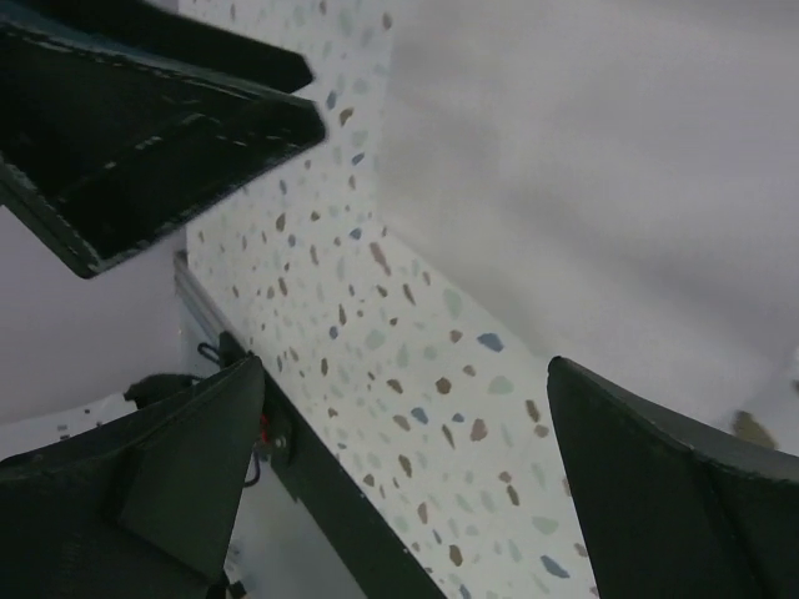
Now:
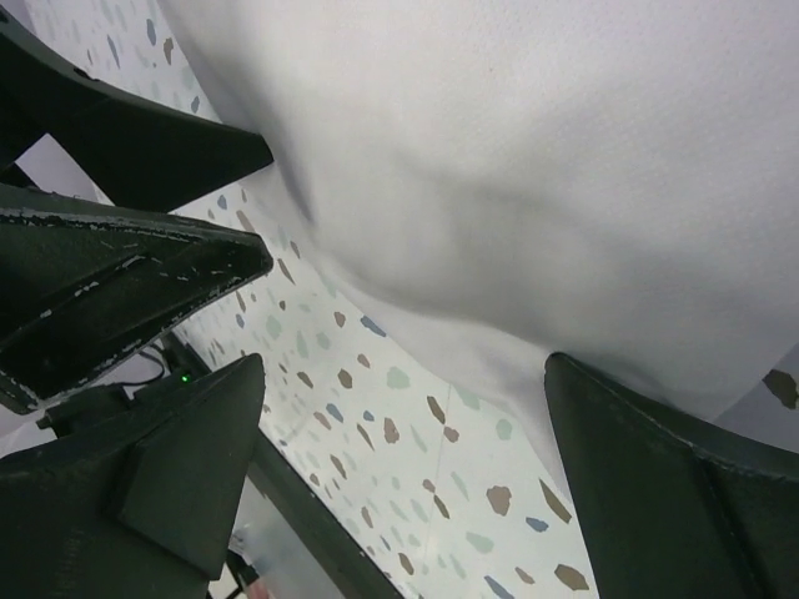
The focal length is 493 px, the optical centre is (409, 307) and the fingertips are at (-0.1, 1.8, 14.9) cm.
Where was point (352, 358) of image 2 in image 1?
[457, 368]
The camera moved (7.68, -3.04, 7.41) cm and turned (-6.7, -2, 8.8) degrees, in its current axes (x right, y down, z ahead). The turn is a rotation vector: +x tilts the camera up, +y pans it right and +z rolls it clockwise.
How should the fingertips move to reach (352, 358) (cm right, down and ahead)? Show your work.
Match in image 1: (457, 368)
Lens distortion: small
Corrected for the turn = (457, 368) rotated by (6.7, 2, -8.8) degrees = (478, 301)
Parallax in x = 478 - 352 = 126 px
Pixels from centre = 478 - 409 = 69 px
Depth = (focal length * move right - pixels from centre * move ahead) / parallax = (493 * 7.68 - 69 * 7.41) / 126 = (3786.24 - 511.29) / 126 = 3274.95 / 126 = 26.0 cm
Right of the camera = (x - centre x) * depth / focal length = (352 - 409) * 26.0 / 493 = -3.0 cm
Down from the camera = (y - centre y) * depth / focal length = (358 - 307) * 26.0 / 493 = 2.7 cm
Offset = (right, down, depth) - fingertips = (-3.0, 2.7, 26.0) - (-0.1, 1.8, 14.9) = (-2.9, 0.9, 11.1) cm
If I closed now, would that point be between the fingertips? no
